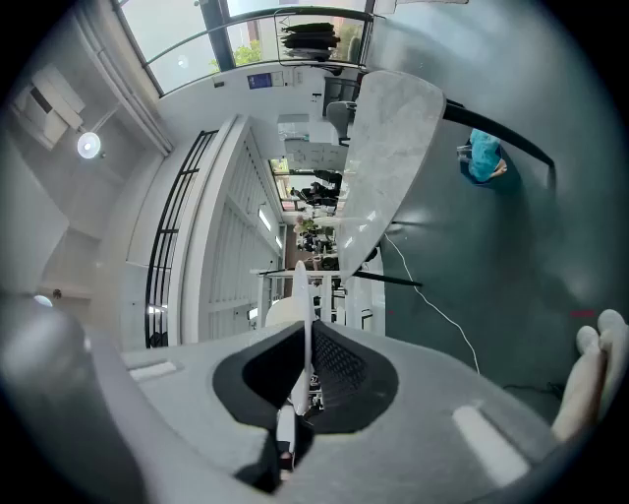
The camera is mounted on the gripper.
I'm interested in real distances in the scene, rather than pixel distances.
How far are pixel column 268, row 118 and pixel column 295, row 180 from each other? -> 2.33 metres
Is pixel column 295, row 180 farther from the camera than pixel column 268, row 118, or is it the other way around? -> Pixel column 295, row 180
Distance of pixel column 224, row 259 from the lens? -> 2.65 metres
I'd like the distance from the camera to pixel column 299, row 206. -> 5.50 metres
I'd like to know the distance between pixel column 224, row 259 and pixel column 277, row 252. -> 2.66 metres
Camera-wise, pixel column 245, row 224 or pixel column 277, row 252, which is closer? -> Pixel column 245, row 224
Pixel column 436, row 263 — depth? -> 0.94 metres
